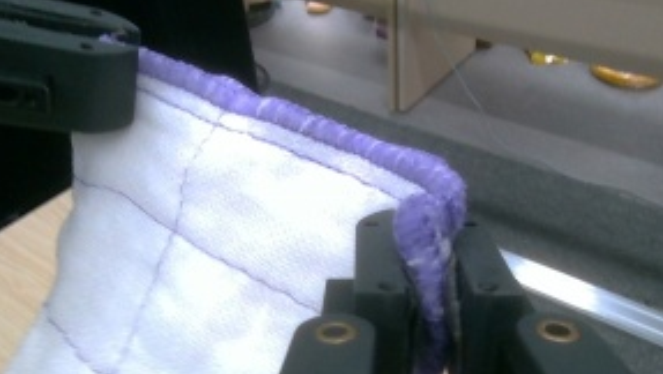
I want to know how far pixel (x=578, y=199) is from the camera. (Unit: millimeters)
1385
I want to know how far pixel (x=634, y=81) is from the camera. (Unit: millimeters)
1775
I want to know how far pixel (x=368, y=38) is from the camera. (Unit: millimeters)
2270
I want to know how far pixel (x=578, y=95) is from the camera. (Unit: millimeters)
1793
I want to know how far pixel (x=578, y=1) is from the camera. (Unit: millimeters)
1258
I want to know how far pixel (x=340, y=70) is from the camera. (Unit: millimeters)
2077
